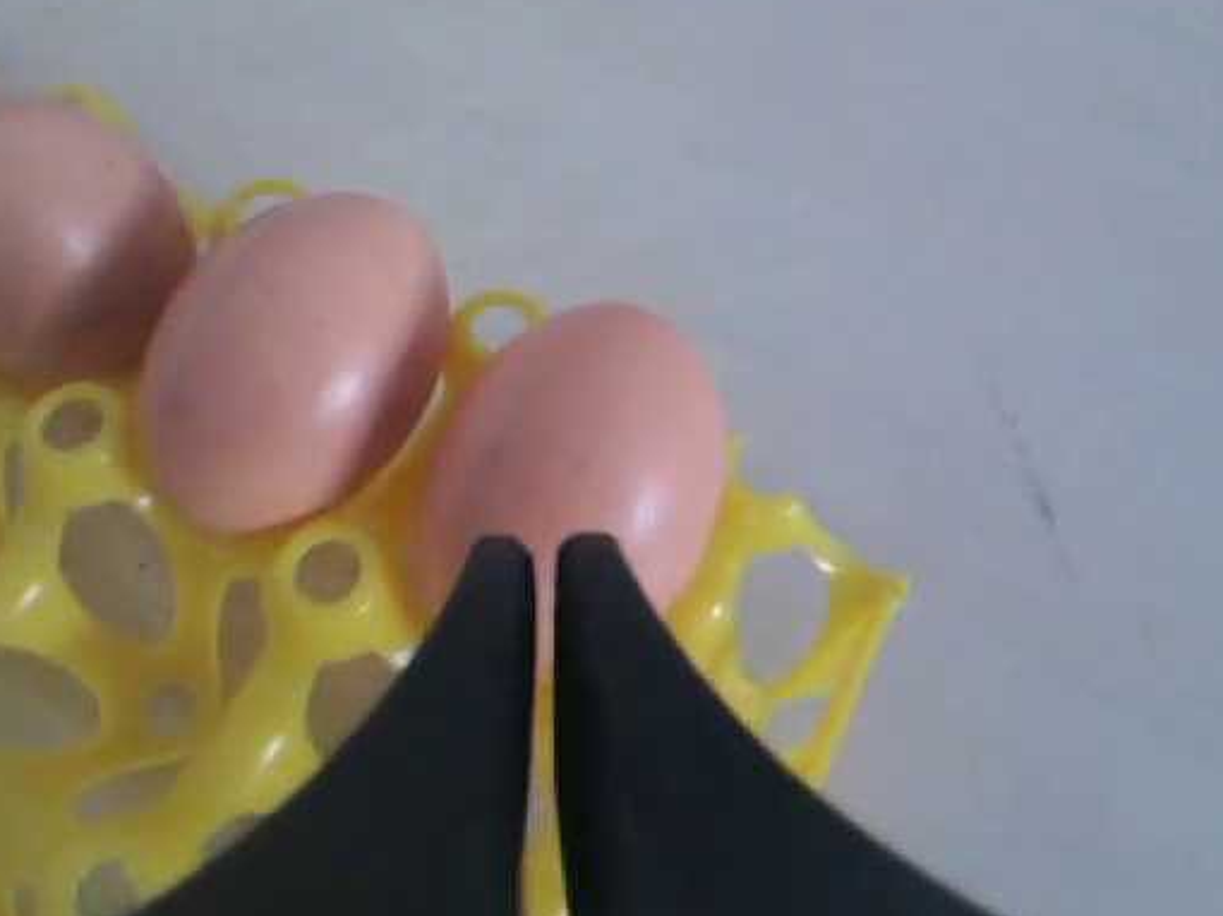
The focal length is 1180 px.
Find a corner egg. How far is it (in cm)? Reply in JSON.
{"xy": [591, 425], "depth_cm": 16.2}
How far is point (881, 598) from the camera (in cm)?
21.4
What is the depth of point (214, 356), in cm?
16.3
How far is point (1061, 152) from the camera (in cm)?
28.5
